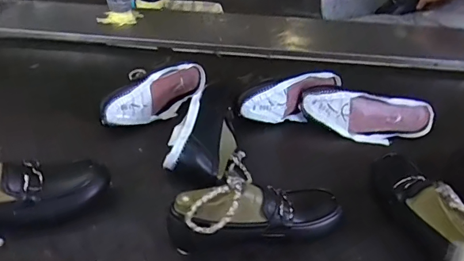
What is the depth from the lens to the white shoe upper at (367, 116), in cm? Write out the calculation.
Opposite edges: (300, 106), (432, 126)
Real size parallel to the image plane ≈ 25.3 cm
Size in the image = √((432 − 300)² + (126 − 106)²) = 134 px
Focal length ≈ 430 px
Distance = focal length × real size / size in the image = 430 × 25.3 / 134 = 81.2 cm
